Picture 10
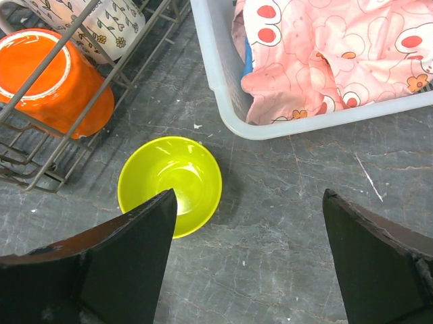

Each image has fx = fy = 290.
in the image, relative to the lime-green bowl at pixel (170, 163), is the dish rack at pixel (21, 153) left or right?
Left

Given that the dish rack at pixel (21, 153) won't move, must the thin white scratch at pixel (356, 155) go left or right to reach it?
Left

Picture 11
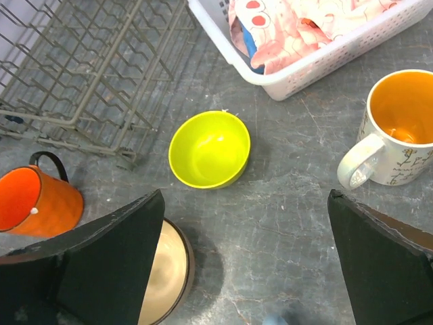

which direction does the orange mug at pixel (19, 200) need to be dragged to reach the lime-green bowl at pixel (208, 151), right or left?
Right

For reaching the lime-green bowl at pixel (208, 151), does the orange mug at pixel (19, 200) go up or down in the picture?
Up

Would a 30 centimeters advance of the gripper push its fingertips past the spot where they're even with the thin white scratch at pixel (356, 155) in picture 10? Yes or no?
Yes

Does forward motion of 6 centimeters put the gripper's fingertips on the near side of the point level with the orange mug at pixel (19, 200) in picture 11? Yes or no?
Yes

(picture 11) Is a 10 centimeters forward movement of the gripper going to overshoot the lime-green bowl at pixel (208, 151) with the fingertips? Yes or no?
No

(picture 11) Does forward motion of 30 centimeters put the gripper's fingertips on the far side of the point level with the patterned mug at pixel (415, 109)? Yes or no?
Yes

